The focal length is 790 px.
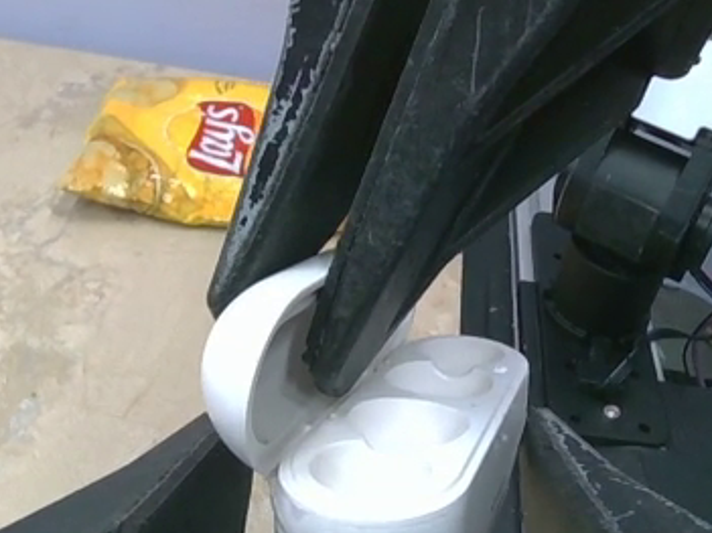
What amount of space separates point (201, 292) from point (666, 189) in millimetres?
279

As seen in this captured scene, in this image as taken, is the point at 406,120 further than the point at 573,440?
No

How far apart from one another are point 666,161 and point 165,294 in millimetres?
299

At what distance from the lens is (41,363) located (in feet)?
1.458

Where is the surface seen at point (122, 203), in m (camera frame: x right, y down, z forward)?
(-0.151, -0.041, 0.531)

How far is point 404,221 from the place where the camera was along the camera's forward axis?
98 millimetres

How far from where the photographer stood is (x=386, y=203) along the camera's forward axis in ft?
0.323

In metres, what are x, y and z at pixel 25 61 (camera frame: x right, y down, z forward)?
(-0.269, -0.167, 0.677)

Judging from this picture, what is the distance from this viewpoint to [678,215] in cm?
38.1

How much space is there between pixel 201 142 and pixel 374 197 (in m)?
0.502

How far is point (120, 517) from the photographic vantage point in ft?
0.297

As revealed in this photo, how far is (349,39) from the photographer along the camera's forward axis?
0.096 metres

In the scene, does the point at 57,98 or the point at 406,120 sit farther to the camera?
the point at 57,98

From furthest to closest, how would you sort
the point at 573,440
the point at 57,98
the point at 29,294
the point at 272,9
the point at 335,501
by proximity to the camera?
the point at 272,9 → the point at 57,98 → the point at 29,294 → the point at 573,440 → the point at 335,501

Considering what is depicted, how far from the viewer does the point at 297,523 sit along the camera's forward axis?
0.092 metres

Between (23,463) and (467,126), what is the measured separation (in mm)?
370

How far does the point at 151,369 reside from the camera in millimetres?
449

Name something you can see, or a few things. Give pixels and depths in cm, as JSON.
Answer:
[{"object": "yellow chips bag", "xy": [171, 146], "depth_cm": 56.8}, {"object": "charging case", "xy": [384, 501], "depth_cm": 9.3}]
